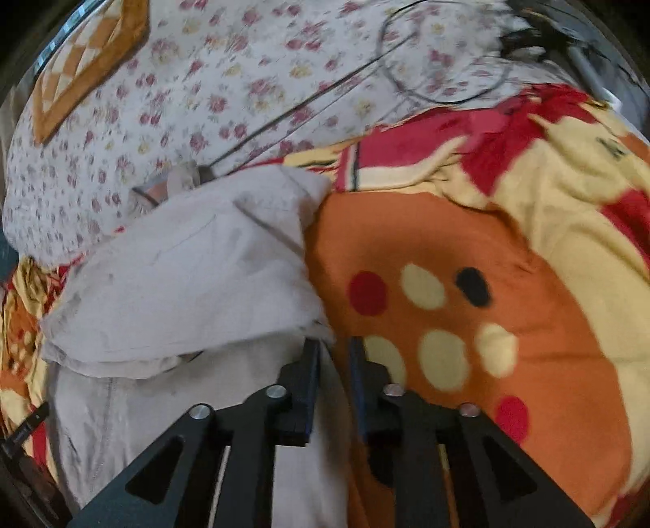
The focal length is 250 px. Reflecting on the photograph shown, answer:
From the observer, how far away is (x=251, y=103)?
10.26 inches

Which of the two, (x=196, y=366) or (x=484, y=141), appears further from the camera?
(x=484, y=141)

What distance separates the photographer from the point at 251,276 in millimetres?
122

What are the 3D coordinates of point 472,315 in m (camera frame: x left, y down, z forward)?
(-0.091, 0.024, 0.139)

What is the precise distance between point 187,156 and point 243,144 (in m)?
0.09

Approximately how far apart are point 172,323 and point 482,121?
30.2cm

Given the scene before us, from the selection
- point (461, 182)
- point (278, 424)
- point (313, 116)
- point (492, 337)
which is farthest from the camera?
point (313, 116)

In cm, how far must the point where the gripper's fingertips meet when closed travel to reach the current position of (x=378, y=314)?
3.9

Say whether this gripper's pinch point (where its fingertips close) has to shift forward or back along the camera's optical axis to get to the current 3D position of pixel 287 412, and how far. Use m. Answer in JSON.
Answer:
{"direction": "back", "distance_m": 0.057}

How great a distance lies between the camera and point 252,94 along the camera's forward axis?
25.6 centimetres

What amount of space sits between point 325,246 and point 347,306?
0.06m

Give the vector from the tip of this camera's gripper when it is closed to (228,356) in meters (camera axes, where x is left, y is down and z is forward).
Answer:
(0.065, 0.013, 0.013)

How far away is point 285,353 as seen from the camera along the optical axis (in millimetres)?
138

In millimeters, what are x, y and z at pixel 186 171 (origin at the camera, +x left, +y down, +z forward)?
(180, -133, 255)

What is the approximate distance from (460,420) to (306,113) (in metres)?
0.34

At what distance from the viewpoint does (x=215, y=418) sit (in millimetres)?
65

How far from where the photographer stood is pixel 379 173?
236 millimetres

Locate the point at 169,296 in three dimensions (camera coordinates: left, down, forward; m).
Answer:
(0.098, 0.011, 0.130)

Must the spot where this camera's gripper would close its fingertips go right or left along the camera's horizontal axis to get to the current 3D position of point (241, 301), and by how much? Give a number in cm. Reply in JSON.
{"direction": "left", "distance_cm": 4.4}

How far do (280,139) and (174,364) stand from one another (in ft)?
0.96

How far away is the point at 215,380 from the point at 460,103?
0.38 meters

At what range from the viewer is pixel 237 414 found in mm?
67

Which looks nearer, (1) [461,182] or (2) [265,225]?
(2) [265,225]

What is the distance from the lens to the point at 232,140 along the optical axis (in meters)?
0.28

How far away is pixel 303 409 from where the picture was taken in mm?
74

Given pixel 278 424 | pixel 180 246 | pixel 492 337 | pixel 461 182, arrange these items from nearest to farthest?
pixel 278 424, pixel 492 337, pixel 180 246, pixel 461 182

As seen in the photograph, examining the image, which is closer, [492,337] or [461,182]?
[492,337]
